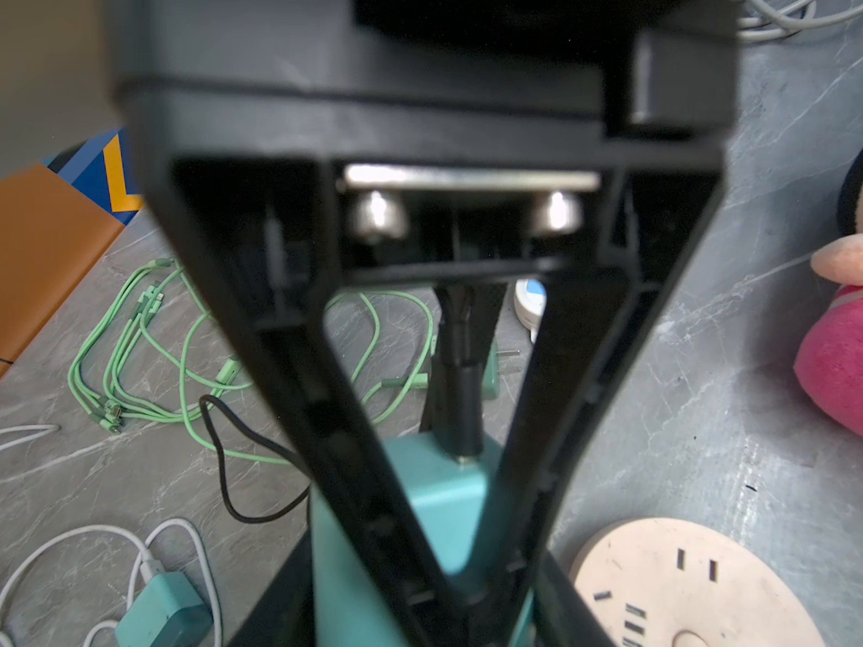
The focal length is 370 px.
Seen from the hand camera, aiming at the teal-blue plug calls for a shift down.
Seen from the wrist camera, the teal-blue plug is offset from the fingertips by 15.8 cm left.
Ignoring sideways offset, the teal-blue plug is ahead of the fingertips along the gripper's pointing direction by 6.5 cm.
